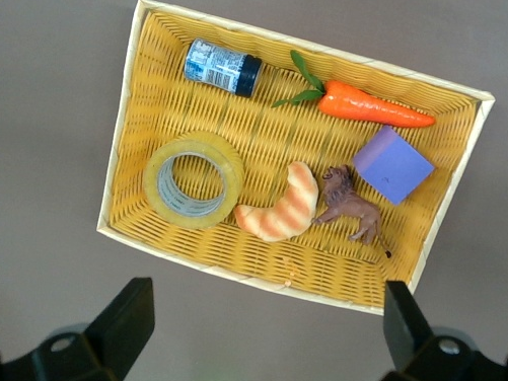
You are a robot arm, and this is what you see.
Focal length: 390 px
the bread-like toy at (283, 221) depth (from camera) = 483 mm
camera range to the yellow basket at (319, 267) = 505 mm
the tape at (191, 213) observed depth = 477 mm
sideways offset of the yellow basket at (319, 267) from fingertips = 41 mm right
L/R offset to the tape at (191, 213) = 117 mm left
